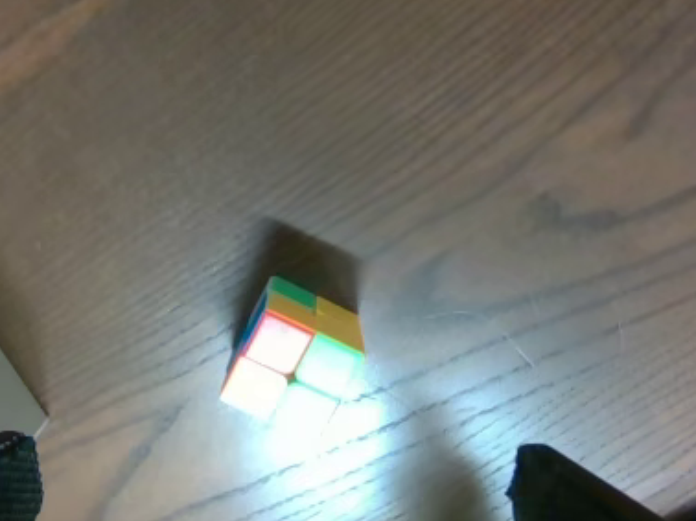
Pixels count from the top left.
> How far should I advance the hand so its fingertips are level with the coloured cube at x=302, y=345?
about 0.152 m
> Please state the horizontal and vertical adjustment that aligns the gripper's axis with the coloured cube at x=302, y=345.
0.013 m to the right / 0.069 m down
